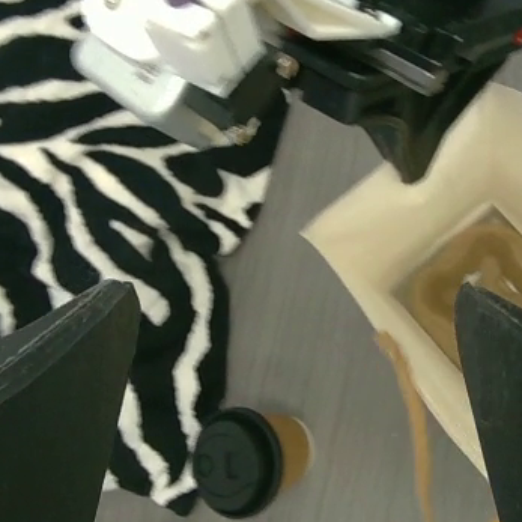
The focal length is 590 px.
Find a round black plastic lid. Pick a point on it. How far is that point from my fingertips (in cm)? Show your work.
Where the fingertips would meet: pixel (295, 295), depth ~ 14.9 cm
Round black plastic lid: pixel (238, 467), depth ~ 48.1 cm
Forward = object depth - fingertip depth = 48.1 - 14.9 = 33.2 cm
Right of the fingertips ~ -5.4 cm
Down from the fingertips ~ 18.1 cm
Straight-line distance = sqrt(forward**2 + right**2 + down**2) = sqrt(33.2**2 + (-5.4)**2 + 18.1**2) = 38.2 cm
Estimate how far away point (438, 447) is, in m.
0.510
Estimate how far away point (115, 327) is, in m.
0.131
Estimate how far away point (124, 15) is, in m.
0.143
